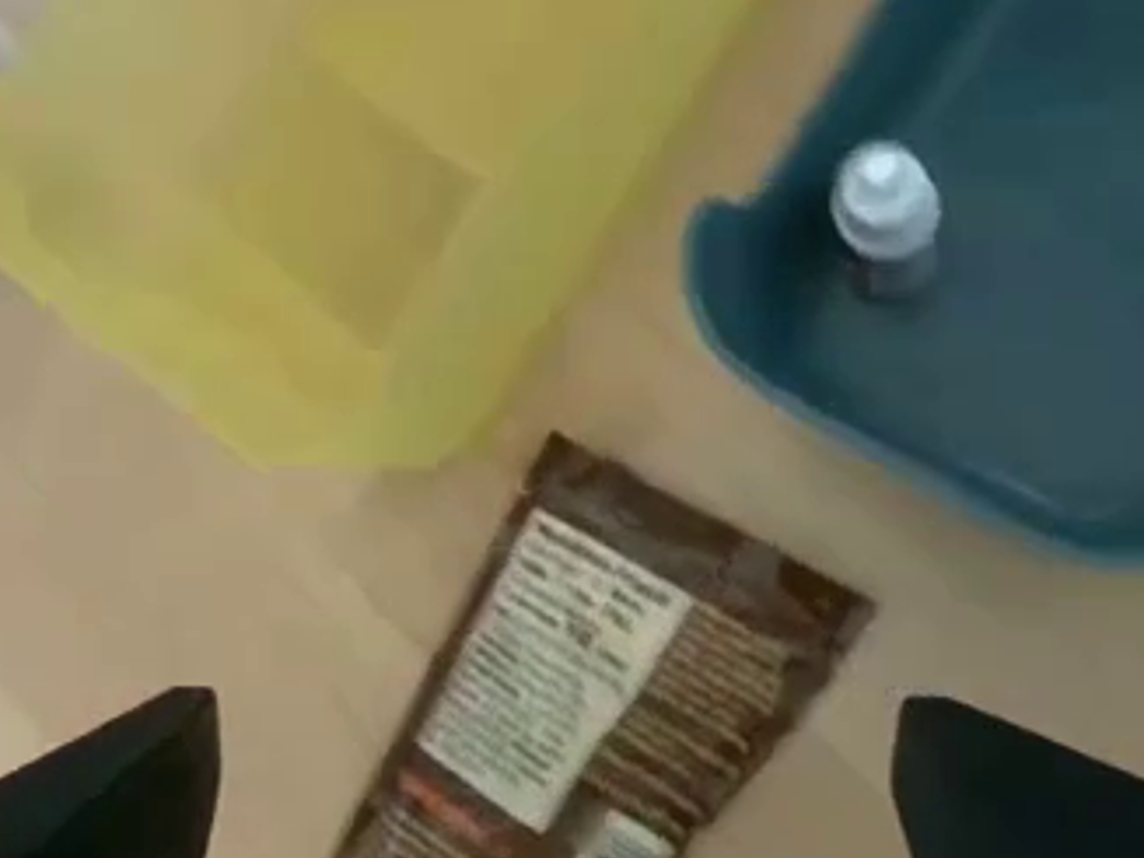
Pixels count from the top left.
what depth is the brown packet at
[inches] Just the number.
9.7
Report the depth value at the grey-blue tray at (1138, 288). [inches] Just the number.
8.5
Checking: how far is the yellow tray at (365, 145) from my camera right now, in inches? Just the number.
11.5
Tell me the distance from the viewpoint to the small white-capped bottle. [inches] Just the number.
7.7
